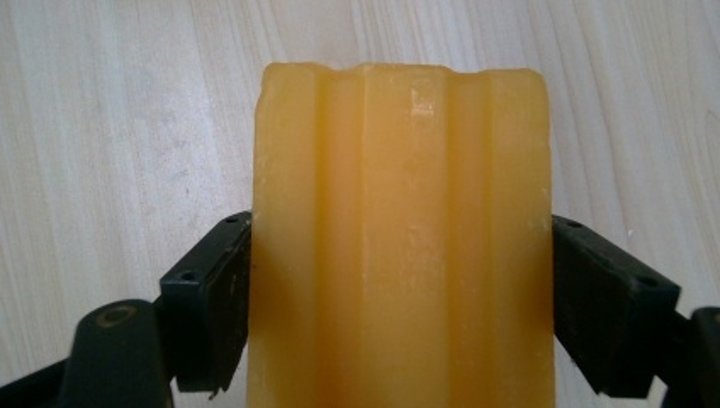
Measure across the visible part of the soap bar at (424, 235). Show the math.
True size ~ 6.5 cm
Opposite edges: (253, 235), (551, 235)
Size in pixels = 551 - 253 = 298 px
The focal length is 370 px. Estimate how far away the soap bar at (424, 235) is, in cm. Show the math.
Depth = focal length * true size / size in pixels = 370 * 6.5 / 298 = 8.1 cm
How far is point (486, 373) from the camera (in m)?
0.077
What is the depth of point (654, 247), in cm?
17.4
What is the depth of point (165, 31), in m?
0.176
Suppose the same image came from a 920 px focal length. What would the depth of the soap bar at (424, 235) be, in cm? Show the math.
Depth = focal length * true size / size in pixels = 920 * 6.5 / 298 = 20.1 cm
